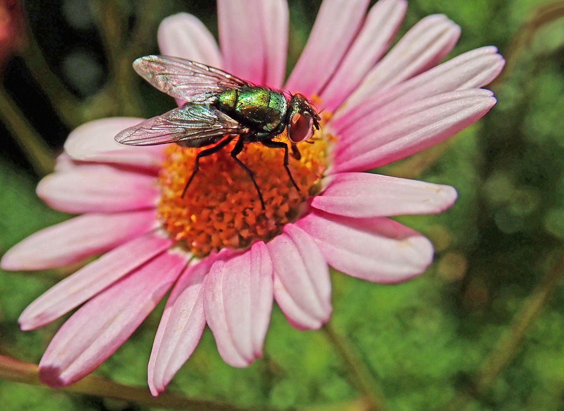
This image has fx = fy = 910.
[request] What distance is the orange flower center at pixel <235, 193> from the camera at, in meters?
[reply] Looks like 0.052 meters.
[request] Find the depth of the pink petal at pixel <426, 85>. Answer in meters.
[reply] 0.047 meters from the camera.
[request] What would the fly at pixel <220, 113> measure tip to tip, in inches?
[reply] 0.4 inches, roughly.
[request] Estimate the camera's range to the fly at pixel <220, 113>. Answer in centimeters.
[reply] Approximately 5.0 centimeters.
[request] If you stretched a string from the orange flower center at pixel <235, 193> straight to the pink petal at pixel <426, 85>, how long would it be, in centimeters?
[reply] Around 1.3 centimeters, point to point.
